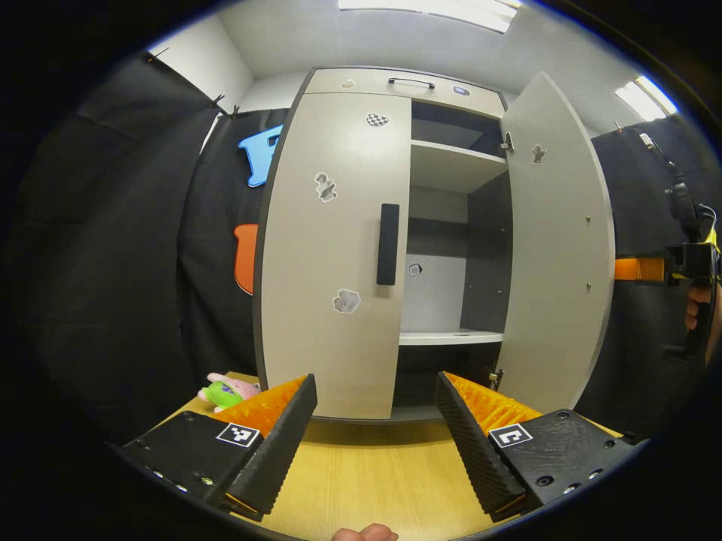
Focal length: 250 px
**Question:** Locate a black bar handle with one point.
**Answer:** (389, 244)

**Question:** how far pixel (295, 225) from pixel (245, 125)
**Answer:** Approximately 85.8cm

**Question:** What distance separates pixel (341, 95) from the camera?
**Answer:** Approximately 37.7cm

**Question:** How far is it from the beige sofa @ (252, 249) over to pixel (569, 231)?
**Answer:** No beige sofa in this image

